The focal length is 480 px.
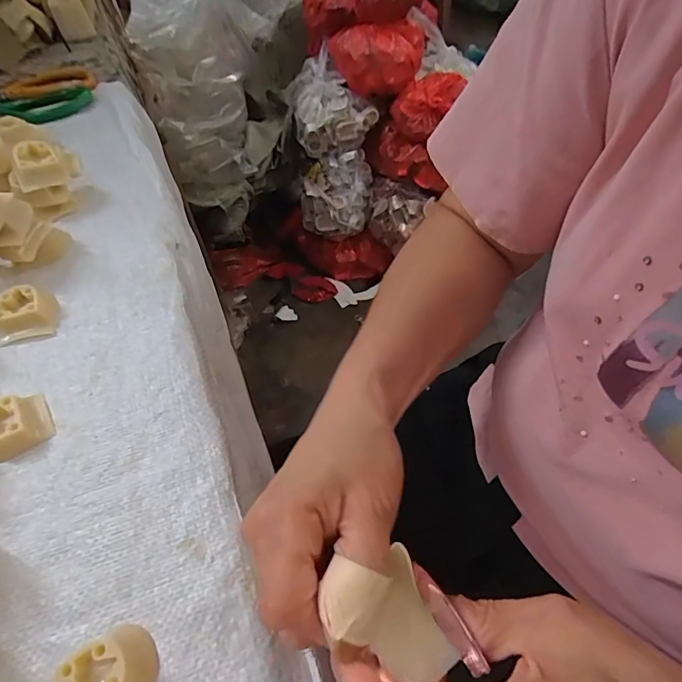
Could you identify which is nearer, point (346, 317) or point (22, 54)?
point (22, 54)

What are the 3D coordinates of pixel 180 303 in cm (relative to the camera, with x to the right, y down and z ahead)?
(-12.0, -2.8, 36.5)

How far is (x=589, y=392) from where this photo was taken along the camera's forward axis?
0.786ft

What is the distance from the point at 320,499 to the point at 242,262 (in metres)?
1.17

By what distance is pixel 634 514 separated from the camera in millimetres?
228

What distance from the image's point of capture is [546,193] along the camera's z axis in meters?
0.26

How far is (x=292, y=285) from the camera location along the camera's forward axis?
4.492ft

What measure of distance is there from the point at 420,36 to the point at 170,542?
1.29m

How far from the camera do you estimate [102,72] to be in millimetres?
582

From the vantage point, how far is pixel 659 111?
195 mm

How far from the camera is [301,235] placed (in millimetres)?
1337

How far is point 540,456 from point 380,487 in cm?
12.3

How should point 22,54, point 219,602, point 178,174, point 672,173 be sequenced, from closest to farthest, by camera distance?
point 672,173, point 219,602, point 22,54, point 178,174

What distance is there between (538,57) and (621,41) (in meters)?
0.04

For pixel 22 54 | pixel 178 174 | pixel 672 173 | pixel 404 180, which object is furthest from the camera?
pixel 404 180

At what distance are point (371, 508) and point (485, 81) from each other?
246 millimetres

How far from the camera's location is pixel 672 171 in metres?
0.19

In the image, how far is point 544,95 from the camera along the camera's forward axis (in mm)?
235

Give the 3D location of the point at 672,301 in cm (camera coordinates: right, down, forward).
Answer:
(13.8, -1.6, 19.2)

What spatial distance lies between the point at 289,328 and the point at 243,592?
3.326 feet

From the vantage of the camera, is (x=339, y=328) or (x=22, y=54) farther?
(x=339, y=328)

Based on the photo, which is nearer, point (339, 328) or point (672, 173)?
point (672, 173)

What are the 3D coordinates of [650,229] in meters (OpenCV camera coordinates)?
(0.131, -0.047, 0.196)
